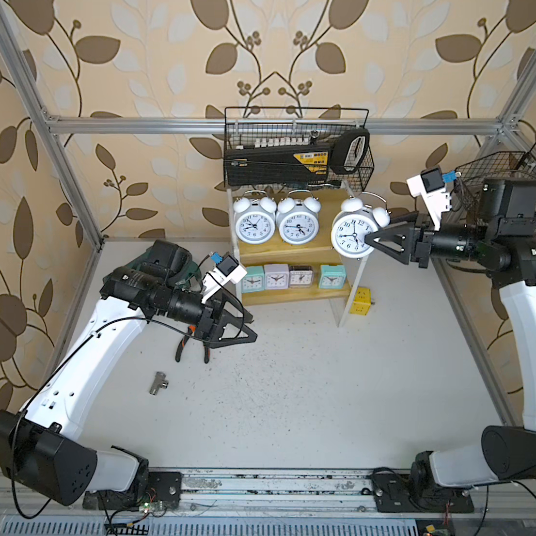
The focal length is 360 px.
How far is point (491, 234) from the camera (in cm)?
52.2
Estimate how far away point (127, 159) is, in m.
1.038
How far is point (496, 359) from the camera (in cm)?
99.2
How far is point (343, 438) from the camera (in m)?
0.824
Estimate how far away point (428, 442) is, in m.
0.816
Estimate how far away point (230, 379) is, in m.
0.917
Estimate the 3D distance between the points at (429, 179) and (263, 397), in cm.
61.7
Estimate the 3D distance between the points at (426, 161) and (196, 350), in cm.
84.8
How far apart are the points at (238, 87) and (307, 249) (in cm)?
45.1
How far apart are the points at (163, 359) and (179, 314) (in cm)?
39.3
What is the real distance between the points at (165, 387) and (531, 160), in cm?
102.0
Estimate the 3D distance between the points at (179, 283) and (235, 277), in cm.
10.1
